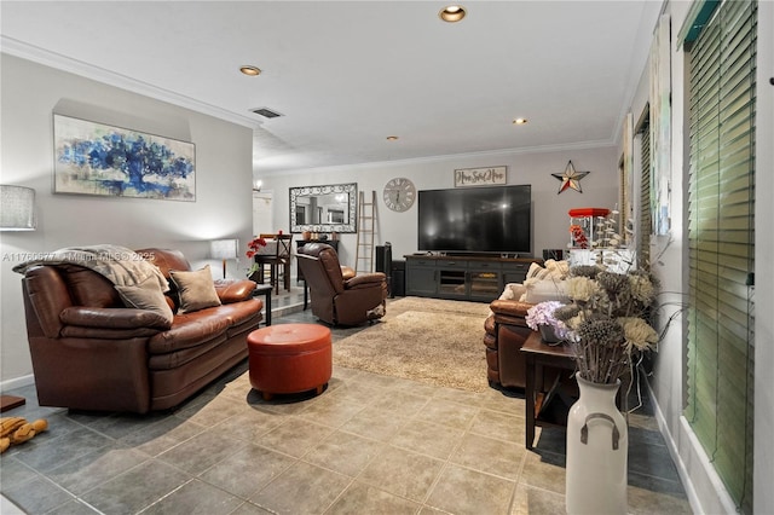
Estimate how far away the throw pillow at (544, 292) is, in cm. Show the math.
Endpoints: (524, 294), (568, 292)
Physical size ≈ 28.2 cm
Size in the image = √((568 − 524)² + (294 − 292)²) = 44 px
Focal length ≈ 400 px
Distance = focal length × physical size ÷ size in the image = 400 × 28.2 ÷ 44 = 256.4 cm
